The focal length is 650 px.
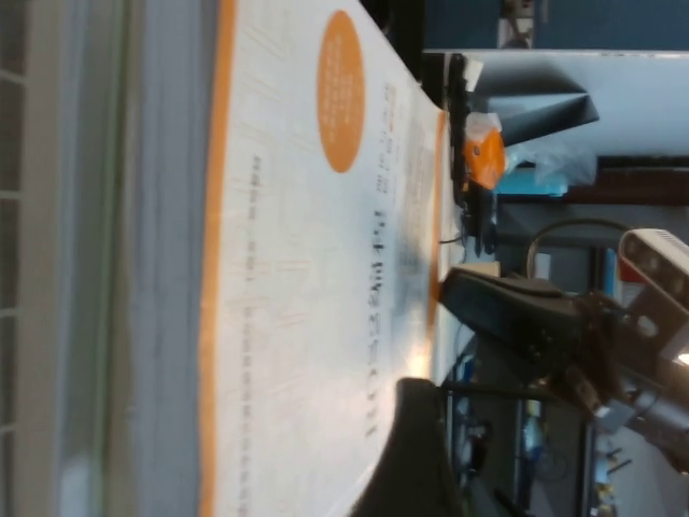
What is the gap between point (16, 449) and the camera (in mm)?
231

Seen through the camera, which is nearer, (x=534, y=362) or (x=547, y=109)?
(x=534, y=362)

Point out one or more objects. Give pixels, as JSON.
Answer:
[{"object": "book", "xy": [313, 270]}]

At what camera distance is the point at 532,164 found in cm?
218.5

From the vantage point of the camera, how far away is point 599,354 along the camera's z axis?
38.2 centimetres

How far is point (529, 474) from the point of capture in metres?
3.463

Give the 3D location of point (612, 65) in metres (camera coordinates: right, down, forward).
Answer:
(0.612, -0.456, 1.478)

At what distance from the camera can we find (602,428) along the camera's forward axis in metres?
0.353

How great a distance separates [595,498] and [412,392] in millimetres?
3733

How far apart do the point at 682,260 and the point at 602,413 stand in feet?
0.371

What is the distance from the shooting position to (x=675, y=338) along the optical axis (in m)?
0.379

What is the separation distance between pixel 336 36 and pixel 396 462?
0.573 feet

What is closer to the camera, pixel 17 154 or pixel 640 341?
pixel 17 154

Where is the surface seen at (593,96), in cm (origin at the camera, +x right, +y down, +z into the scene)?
(67.9, -45.8, 175.7)

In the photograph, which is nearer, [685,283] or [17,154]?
[17,154]

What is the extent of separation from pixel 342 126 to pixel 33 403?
14.7 cm

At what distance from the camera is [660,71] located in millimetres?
1500

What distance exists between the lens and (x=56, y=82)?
0.744 feet
